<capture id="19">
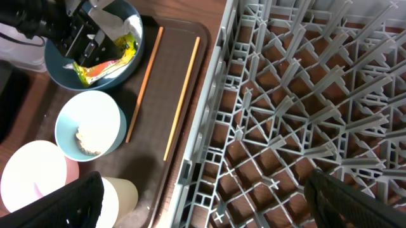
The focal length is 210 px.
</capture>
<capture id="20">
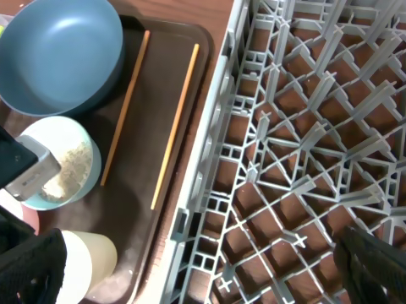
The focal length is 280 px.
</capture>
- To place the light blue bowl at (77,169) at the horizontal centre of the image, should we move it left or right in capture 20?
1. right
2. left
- 1
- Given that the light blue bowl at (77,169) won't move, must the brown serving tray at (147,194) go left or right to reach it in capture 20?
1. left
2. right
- 1
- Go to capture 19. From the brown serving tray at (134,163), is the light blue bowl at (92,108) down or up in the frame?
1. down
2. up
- 2
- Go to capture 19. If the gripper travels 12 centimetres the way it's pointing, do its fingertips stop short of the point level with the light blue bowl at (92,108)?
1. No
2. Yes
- 2
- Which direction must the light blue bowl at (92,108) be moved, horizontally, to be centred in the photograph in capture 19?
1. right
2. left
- 1
